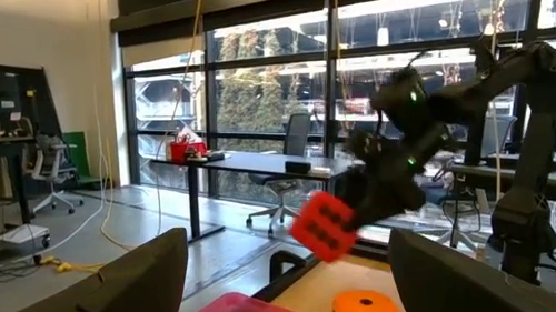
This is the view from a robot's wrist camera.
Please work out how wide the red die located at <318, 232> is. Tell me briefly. The true width of the red die located at <318, 232> is 85 millimetres.
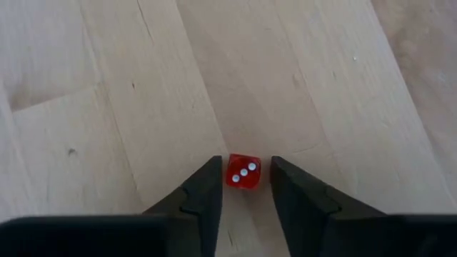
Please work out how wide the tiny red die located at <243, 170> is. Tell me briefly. The true width of the tiny red die located at <243, 170> is 14 millimetres.
